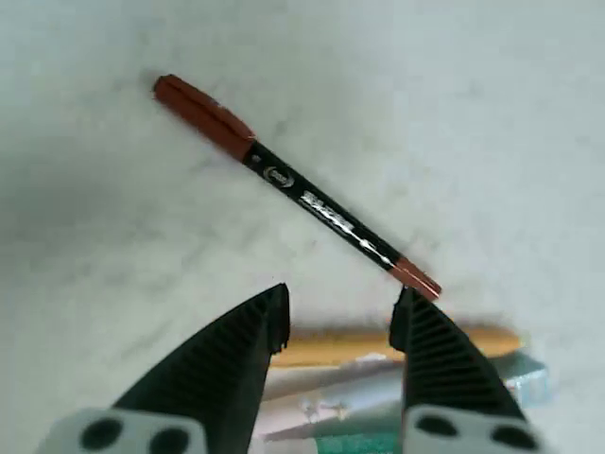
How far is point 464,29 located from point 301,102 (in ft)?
0.27

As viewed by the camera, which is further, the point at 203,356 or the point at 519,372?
the point at 519,372

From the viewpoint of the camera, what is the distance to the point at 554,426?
0.22 meters

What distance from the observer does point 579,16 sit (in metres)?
0.20

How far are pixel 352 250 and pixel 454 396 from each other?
0.358ft

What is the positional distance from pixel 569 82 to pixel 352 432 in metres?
0.20

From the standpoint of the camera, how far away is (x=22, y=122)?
0.520 ft

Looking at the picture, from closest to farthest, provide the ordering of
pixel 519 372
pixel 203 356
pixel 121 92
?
pixel 203 356, pixel 121 92, pixel 519 372

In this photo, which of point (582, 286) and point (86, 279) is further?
point (582, 286)

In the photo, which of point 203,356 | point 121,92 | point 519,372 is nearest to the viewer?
point 203,356

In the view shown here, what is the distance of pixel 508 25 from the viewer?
19.5cm

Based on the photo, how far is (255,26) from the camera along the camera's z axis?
0.566 ft

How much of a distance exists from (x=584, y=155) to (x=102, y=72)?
0.22 metres

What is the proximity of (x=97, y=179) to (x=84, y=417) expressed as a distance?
112mm

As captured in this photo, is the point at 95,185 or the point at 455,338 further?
the point at 95,185

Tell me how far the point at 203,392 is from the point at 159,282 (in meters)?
0.10

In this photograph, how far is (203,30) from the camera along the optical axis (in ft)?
0.55

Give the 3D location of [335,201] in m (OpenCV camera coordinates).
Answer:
(0.010, -0.011, 0.183)

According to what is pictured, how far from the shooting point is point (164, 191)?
0.17 m

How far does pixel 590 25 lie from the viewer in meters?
0.20

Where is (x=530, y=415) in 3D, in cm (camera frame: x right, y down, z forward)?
(11.3, 9.7, 22.0)

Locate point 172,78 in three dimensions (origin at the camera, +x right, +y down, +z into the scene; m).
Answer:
(-0.053, -0.056, 0.162)

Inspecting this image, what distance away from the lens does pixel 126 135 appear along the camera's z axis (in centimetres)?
16.6
